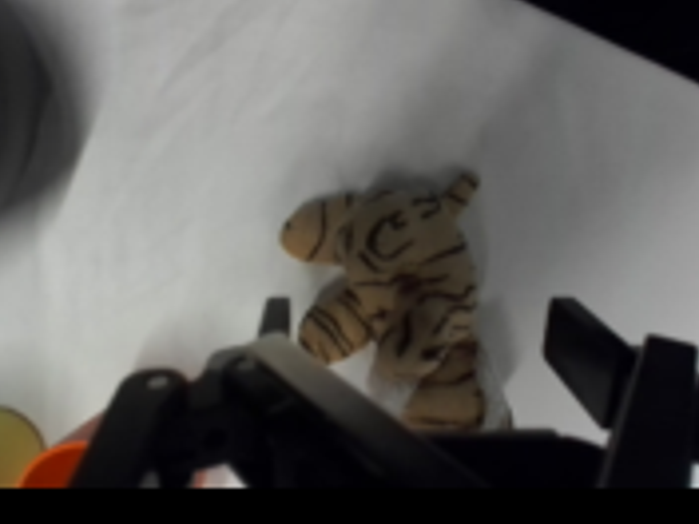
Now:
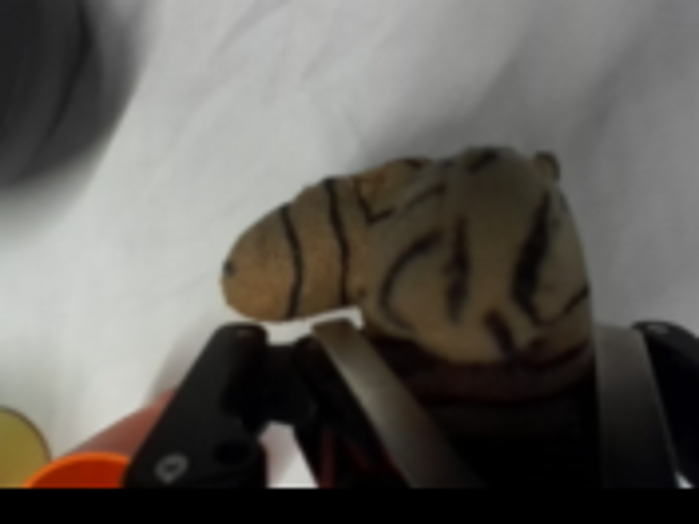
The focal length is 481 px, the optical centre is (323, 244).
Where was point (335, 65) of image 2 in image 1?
[263, 100]
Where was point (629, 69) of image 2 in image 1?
[506, 95]
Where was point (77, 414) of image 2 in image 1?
[66, 407]
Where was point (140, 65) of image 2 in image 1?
[95, 106]
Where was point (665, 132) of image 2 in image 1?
[538, 146]
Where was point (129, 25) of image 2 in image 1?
[81, 71]
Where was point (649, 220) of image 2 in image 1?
[530, 219]
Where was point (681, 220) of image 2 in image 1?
[555, 217]
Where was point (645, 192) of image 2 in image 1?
[525, 196]
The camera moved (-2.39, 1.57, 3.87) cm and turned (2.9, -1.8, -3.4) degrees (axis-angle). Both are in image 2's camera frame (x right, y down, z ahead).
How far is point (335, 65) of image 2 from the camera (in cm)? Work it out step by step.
Match in image 1: (263, 100)
Lens distortion: small
With the camera's turn undone = (263, 100) rotated by (-2.9, 1.8, 3.4) degrees = (287, 124)
Shift in y = 124 − 65 = 59 px
Pixels from centre = 124 − 244 = -120 px
Depth = (focal length × move down − pixels from centre × move ahead) / shift = (481 × 1.57 − (-120) × 3.87) / 59 = (755.17 − (-464.4)) / 59 = 1219.57 / 59 = 20.7 cm
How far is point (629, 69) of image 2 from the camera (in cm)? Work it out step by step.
Match in image 1: (506, 95)
Lens distortion: small
With the camera's turn undone = (506, 95) rotated by (-2.9, 1.8, 3.4) degrees = (529, 131)
Shift in x = 529 − 629 = -100 px
Pixels from centre = 529 − 323 = 206 px
Depth = (focal length × move right − pixels from centre × move ahead) / shift = (481 × (-2.39) − 206 × 3.87) / (-100) = (-1149.59 − 797.22) / (-100) = -1946.81 / (-100) = 19.5 cm
